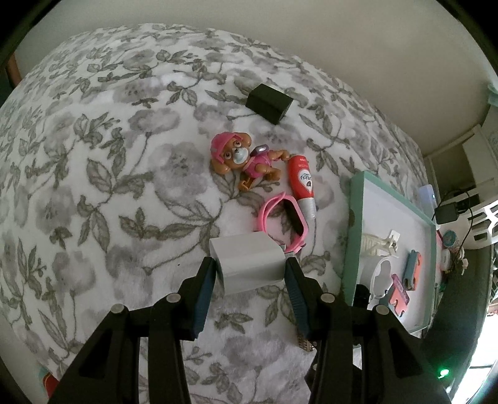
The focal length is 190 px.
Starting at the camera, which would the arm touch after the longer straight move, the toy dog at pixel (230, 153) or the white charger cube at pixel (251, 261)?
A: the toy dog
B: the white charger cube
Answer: A: the toy dog
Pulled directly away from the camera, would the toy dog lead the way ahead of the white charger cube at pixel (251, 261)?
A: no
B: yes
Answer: B: yes
